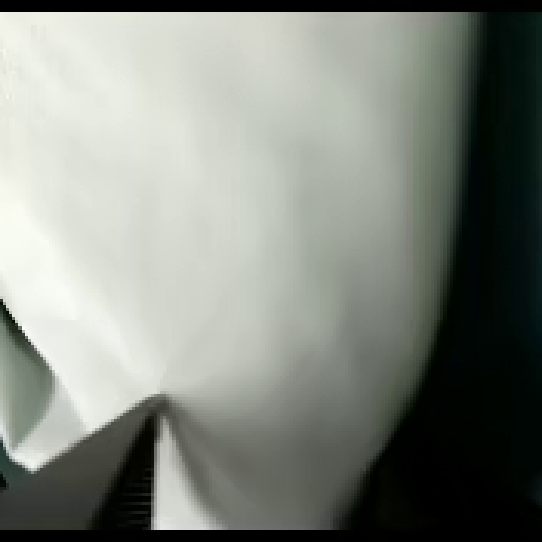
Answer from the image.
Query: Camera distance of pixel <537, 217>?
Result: 10.5 cm.
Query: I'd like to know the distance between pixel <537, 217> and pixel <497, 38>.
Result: 2.6 cm.
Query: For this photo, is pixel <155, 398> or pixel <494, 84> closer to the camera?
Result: Pixel <494, 84>.
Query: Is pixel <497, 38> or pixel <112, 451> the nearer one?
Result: Pixel <497, 38>.
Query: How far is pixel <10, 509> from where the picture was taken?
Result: 10.3 cm.
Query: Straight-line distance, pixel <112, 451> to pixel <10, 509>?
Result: 2.7 cm.
